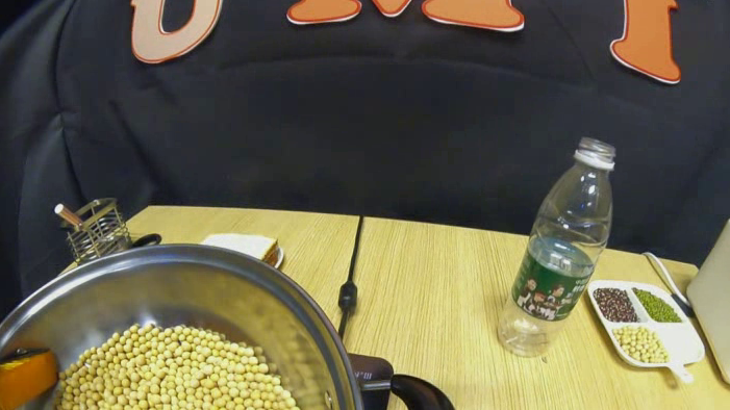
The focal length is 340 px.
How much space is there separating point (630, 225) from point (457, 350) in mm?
476

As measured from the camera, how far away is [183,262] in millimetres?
176

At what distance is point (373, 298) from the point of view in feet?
1.073

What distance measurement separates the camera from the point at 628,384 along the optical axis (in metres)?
0.193

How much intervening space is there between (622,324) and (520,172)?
1.036 ft

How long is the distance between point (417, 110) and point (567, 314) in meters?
0.388

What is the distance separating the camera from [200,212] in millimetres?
521

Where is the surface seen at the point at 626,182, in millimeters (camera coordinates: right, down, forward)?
(443, -77, 449)

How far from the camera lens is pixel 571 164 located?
1.545 feet

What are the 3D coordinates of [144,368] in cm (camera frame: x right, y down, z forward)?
(-14.2, 10.3, 15.0)

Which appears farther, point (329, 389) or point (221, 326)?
point (221, 326)

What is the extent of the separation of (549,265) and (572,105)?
365mm

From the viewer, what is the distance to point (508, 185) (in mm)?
517

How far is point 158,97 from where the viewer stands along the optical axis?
0.522 meters

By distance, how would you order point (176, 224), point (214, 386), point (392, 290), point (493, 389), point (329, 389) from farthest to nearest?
point (176, 224), point (392, 290), point (493, 389), point (214, 386), point (329, 389)

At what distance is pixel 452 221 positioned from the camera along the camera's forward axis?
0.567 m

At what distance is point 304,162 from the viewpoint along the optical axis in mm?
570

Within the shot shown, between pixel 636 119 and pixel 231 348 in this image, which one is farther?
pixel 636 119

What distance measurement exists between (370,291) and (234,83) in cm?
44.9

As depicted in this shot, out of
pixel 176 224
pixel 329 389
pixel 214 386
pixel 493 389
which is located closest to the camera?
pixel 329 389

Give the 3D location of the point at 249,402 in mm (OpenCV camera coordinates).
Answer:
(-65, 115, 141)

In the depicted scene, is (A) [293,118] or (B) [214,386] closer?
(B) [214,386]

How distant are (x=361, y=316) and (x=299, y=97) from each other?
400 mm
